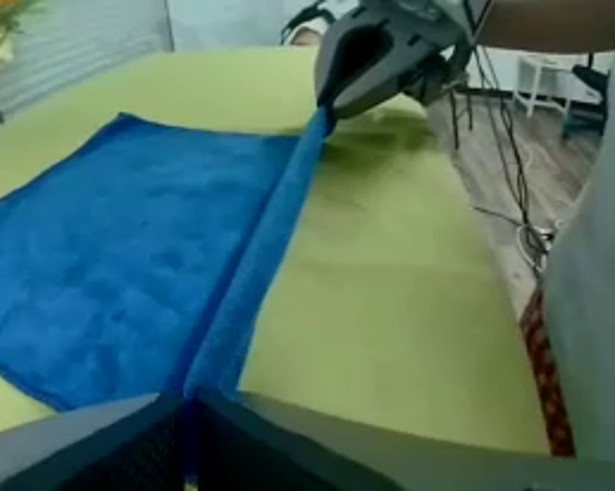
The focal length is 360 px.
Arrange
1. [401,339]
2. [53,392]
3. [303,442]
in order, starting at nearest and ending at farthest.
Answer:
[303,442], [53,392], [401,339]

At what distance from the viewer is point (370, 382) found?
0.155 metres

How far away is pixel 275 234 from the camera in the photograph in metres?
0.219

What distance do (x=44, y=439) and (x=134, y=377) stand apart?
75 millimetres

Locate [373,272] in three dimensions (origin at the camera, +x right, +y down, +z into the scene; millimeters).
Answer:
(36, 15, 207)

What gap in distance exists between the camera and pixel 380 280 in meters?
0.203

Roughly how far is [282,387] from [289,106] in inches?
13.92

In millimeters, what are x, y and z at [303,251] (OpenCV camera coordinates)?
(-2, 4, 217)

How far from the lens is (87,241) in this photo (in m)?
0.196

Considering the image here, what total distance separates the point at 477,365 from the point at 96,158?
0.317 meters

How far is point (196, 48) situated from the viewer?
3.647ft

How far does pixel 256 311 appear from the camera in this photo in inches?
6.89

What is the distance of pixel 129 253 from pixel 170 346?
0.250 ft

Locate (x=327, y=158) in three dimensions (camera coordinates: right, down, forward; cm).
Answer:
(1.9, -7.3, 31.1)

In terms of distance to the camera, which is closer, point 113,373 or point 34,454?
point 34,454

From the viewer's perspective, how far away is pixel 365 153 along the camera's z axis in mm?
324

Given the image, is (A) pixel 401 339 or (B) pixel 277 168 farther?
(B) pixel 277 168

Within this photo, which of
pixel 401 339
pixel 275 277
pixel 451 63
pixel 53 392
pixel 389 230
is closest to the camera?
pixel 53 392

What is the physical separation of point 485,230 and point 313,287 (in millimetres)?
128

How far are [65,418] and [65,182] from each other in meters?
0.238

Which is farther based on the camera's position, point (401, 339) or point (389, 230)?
point (389, 230)

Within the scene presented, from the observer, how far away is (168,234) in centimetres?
20.9

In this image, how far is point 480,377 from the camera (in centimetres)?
16.0
